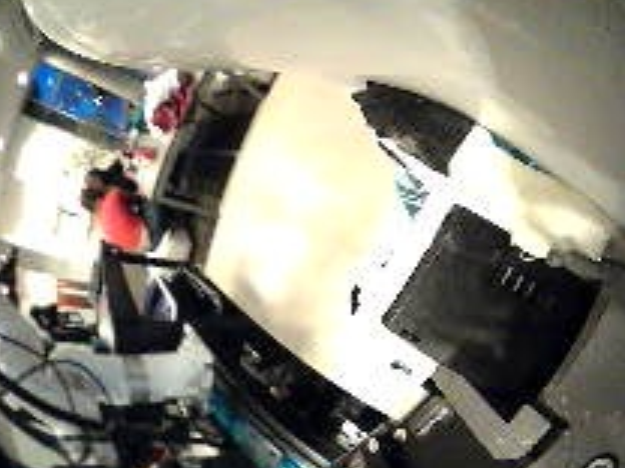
In the depth comparison of pixel (202,247) and pixel (163,376), the closer one is pixel (163,376).
Of the pair pixel (347,118) and pixel (154,178), the one farther out is pixel (154,178).
Pixel (223,229) appears at a camera distance of 568 mm.
The distance from the camera to pixel (280,235) is 437 mm.
In this image, the depth of pixel (304,283) is roughly 382 mm.
The real-world distance between pixel (163,376) and pixel (223,229) is approximately 363 mm.
Measured in 3D, the distance from pixel (280,235) to pixel (347,118) is 256 mm.
